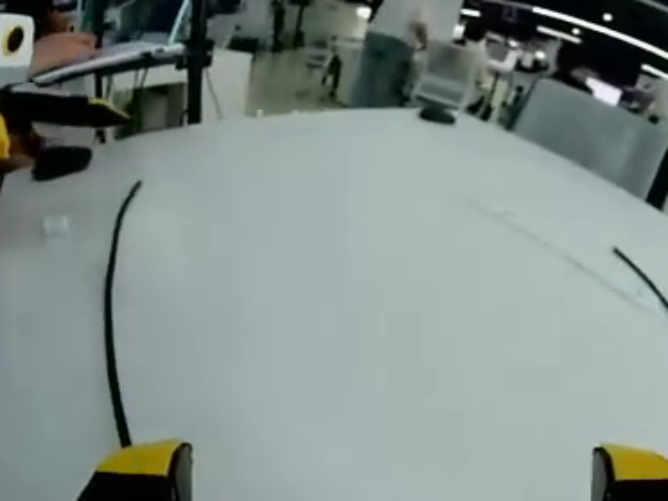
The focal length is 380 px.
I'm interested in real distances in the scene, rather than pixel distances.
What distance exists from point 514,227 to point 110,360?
462 millimetres

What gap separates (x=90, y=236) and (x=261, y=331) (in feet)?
0.708

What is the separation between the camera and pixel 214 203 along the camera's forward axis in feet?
1.316

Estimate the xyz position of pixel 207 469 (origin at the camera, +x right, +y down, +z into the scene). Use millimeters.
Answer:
(-68, 111, 165)

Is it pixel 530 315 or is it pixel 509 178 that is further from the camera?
pixel 509 178

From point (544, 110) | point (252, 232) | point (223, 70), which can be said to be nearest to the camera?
point (252, 232)

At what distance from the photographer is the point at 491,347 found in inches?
10.44

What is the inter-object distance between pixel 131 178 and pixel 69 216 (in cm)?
10.9

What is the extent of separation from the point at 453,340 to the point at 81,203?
417 mm

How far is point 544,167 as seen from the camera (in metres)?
0.748

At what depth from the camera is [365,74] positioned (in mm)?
3447

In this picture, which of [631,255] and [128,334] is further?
[631,255]

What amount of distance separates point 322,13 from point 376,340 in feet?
19.320

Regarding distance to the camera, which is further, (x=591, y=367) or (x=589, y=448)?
(x=591, y=367)

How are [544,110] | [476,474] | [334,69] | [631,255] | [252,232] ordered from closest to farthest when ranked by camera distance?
[476,474] → [252,232] → [631,255] → [544,110] → [334,69]

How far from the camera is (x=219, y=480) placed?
16.1 cm

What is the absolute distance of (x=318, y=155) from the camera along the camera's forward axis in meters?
0.571

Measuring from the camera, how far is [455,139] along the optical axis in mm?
795

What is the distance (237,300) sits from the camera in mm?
278

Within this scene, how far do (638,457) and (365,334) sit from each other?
21.2 centimetres

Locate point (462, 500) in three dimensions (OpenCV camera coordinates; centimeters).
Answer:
(6.5, 13.3, 16.2)

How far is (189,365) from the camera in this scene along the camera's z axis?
22.1 cm

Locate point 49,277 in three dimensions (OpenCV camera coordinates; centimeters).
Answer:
(-25.1, 2.0, 26.5)
